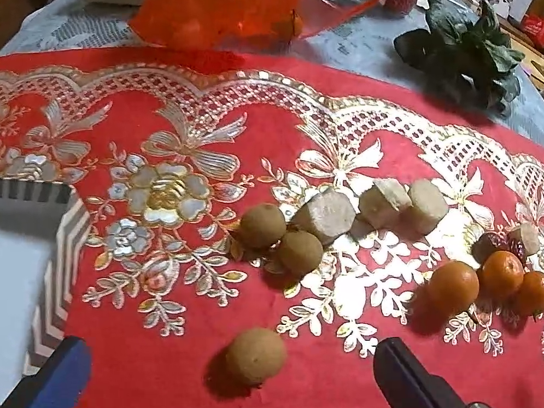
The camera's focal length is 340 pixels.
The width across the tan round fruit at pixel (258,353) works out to 1.1 inches.
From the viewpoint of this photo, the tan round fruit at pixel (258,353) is 5.6 inches away.
